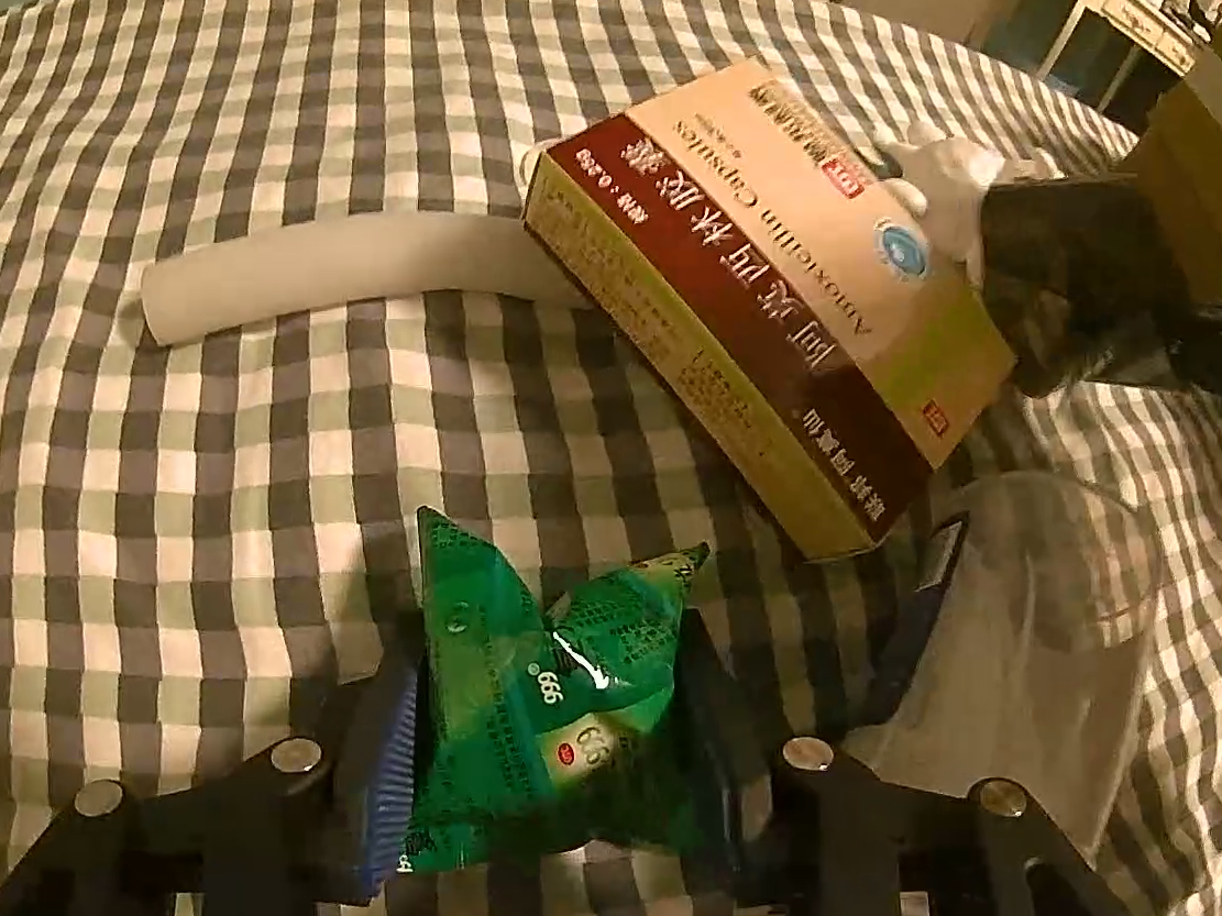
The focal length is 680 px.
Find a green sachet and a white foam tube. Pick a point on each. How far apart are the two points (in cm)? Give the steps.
Green sachet: pixel (552, 732), depth ≈ 9.1 cm
White foam tube: pixel (277, 271), depth ≈ 15.0 cm
Gap in the image plane ≈ 10.7 cm
Depth gap = 15.0 - 9.1 = 5.9 cm
Distance = √(gap in the image plane² + depth gap²) = √(10.7² + 5.9²) = 12.2 cm
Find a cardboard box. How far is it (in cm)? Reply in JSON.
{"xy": [784, 296], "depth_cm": 12.6}
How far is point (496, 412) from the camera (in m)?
0.15
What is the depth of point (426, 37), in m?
0.21
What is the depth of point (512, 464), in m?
0.14
